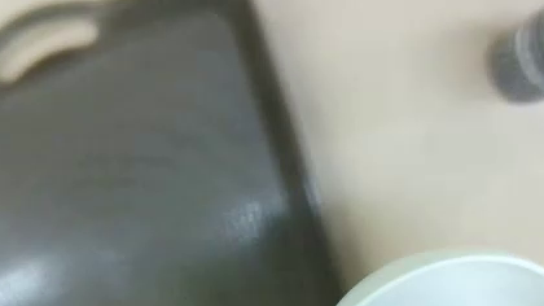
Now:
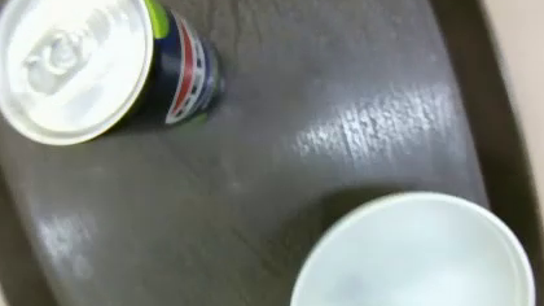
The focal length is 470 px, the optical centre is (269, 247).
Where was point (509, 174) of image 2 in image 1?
out of view
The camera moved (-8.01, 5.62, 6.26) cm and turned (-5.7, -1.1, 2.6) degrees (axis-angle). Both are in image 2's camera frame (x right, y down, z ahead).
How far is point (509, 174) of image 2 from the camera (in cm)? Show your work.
Match in image 1: out of view, so can't triangulate
Estimated depth ≈ 23.4 cm
